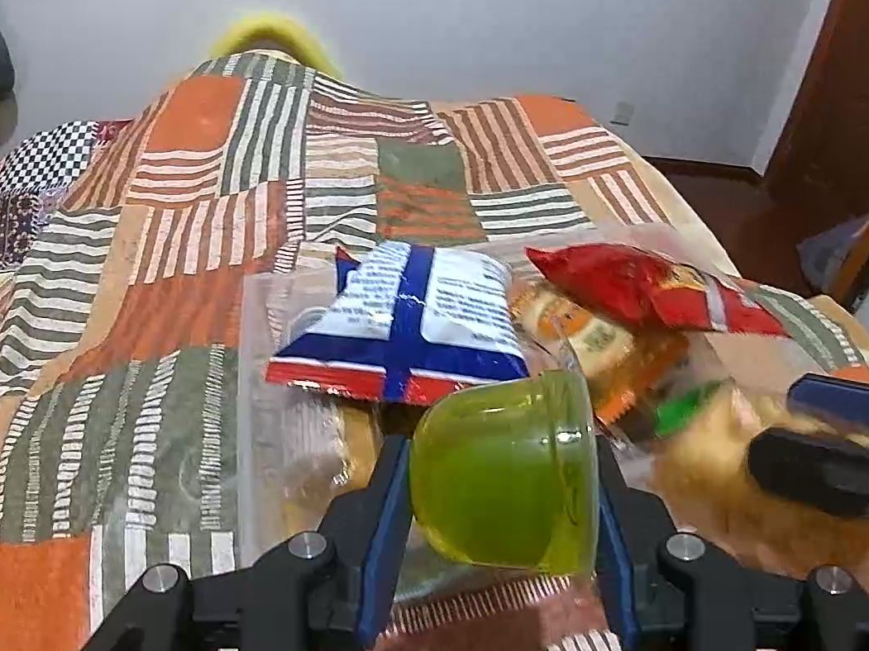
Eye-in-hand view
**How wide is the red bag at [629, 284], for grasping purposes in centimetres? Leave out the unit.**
3.2

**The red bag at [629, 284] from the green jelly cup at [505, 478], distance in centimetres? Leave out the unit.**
14.6

